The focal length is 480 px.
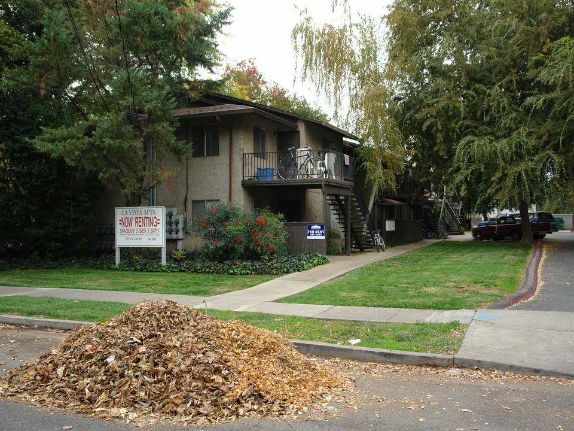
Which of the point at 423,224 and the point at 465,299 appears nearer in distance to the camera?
the point at 465,299

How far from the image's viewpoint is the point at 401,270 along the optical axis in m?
15.1

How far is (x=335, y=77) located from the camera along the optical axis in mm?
24287

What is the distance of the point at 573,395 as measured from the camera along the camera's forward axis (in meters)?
5.23

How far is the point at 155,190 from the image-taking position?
21.2 metres

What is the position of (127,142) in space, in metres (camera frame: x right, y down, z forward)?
(-5.35, -2.45, 16.25)

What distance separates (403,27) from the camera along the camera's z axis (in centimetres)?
2389

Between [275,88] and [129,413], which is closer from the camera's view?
[129,413]

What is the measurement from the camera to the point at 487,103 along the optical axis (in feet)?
70.1

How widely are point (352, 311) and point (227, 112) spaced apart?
11260mm

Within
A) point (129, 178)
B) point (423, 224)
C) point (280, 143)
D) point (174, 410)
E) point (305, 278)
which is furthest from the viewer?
point (423, 224)

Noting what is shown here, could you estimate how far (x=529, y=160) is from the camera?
20.2 meters

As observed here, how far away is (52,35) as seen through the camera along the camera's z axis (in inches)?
622

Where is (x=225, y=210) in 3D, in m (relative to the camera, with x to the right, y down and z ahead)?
(-2.11, -0.17, 16.68)

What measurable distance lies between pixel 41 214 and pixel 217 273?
8476 millimetres

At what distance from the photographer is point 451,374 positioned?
610 centimetres

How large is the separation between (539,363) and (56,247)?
58.2ft

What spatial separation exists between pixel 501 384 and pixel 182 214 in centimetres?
1658

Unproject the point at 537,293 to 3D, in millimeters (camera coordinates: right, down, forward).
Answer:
(5704, 1779, 10952)

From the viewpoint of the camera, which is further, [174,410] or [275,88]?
[275,88]

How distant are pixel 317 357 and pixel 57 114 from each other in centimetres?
1602

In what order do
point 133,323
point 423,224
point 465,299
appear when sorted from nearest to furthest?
1. point 133,323
2. point 465,299
3. point 423,224

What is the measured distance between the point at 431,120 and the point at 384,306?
1517cm
